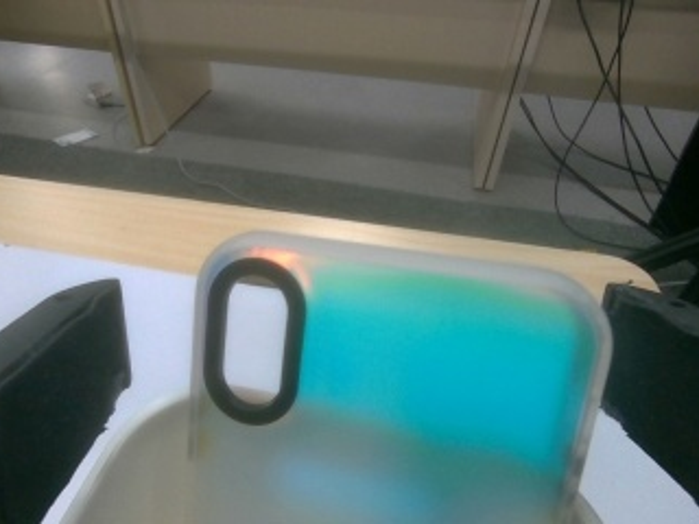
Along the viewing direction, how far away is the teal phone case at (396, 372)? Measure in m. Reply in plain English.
The camera is 0.09 metres from the teal phone case at (396, 372).
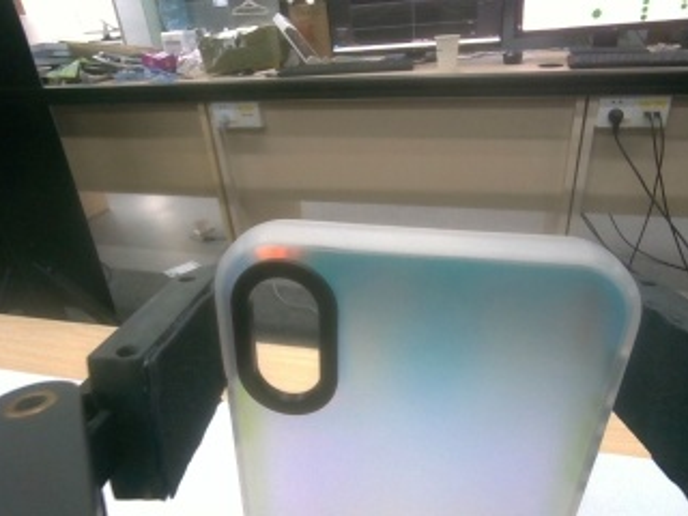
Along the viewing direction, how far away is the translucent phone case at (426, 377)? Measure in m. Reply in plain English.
The camera is 0.07 metres from the translucent phone case at (426, 377).
